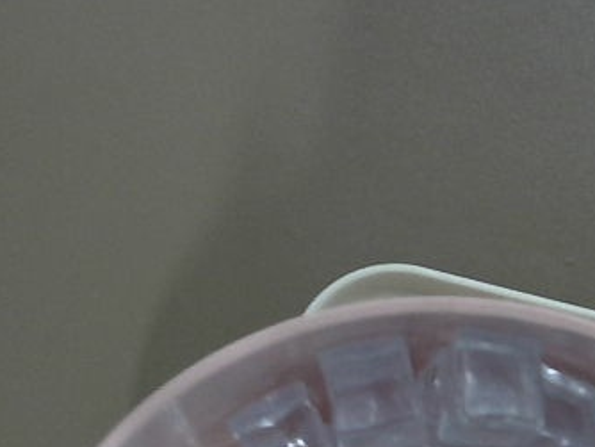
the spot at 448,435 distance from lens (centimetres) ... 19.4
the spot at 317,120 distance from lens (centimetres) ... 28.8
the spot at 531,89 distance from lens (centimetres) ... 27.2
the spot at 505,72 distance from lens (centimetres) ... 27.5
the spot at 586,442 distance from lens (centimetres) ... 18.9
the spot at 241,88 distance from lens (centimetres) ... 29.6
